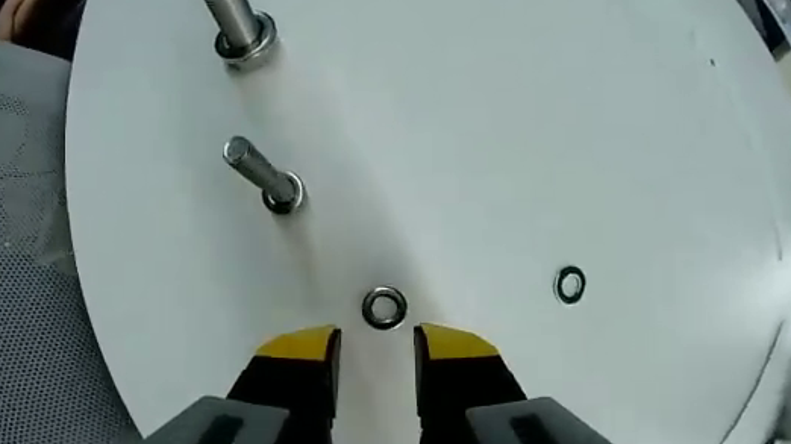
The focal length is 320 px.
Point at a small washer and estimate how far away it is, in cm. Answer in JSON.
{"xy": [382, 293], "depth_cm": 13.4}
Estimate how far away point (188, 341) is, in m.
0.13
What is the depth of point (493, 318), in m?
0.13
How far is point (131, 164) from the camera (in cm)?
15.7
